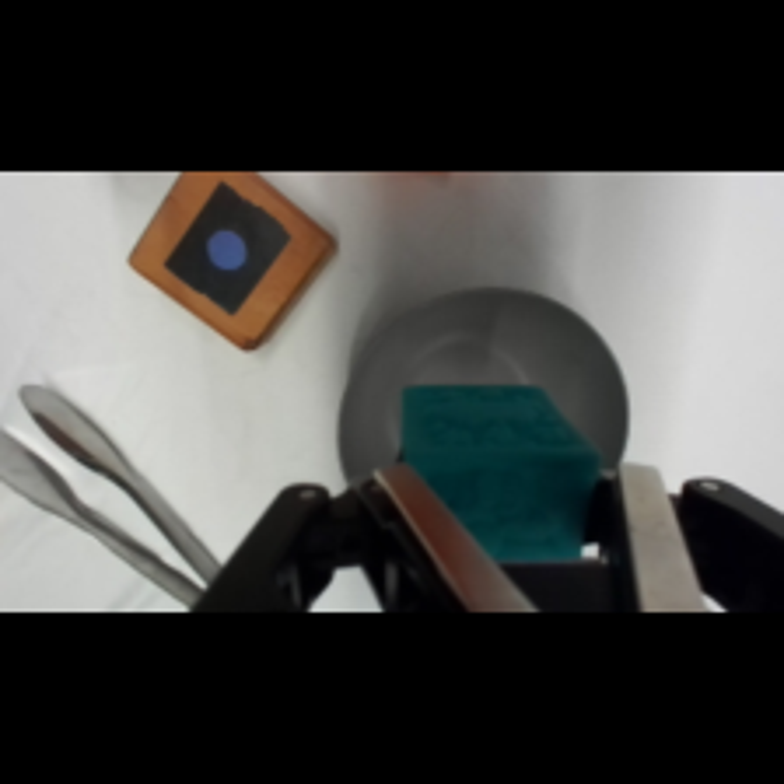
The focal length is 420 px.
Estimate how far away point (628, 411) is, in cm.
25.3
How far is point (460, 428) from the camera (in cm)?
13.2
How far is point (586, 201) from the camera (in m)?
0.281
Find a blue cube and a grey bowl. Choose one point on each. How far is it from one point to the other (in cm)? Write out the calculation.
Blue cube: at (495, 470), depth ≈ 11.9 cm
Grey bowl: at (439, 358), depth ≈ 29.9 cm
Difference in the image plane ≈ 4.8 cm
Depth difference = 29.9 - 11.9 = 18.0 cm
Straight-line distance = sqrt(difference in the image plane^2 + depth difference^2) = sqrt(4.8^2 + 18.0^2) = 18.6 cm
